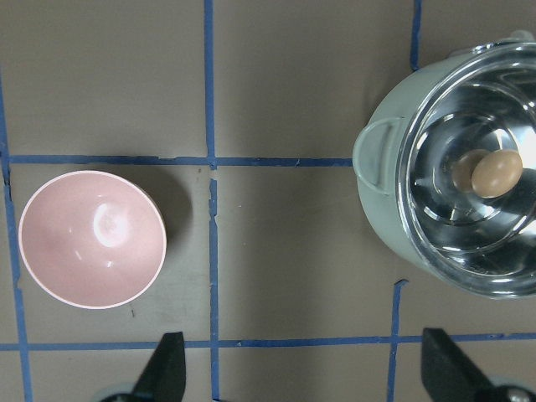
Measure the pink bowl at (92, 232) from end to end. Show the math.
True size ≈ 15.3 cm
Edges: (92, 171), (92, 308)
Apparent size = 308 − 171 = 137 px
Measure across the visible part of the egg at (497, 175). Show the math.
True size ≈ 4.3 cm
Edges: (487, 155), (506, 192)
Apparent size = √((506 − 487)² + (192 − 155)²) = 42 px
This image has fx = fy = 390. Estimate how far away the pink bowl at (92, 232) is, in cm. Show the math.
Distance from the camera = focal length × true size ÷ apparent size = 390 × 15.3 ÷ 137 = 43.6 cm
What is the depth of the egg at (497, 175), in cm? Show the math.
Distance from the camera = focal length × true size ÷ apparent size = 390 × 4.3 ÷ 42 = 39.9 cm
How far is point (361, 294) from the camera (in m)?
0.511
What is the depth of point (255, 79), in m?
0.471
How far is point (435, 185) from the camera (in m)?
0.445
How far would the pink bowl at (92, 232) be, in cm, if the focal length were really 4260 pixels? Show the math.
Distance from the camera = focal length × true size ÷ apparent size = 4260 × 15.3 ÷ 137 = 475.8 cm
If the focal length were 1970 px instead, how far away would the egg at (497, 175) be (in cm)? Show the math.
Distance from the camera = focal length × true size ÷ apparent size = 1970 × 4.3 ÷ 42 = 201.7 cm
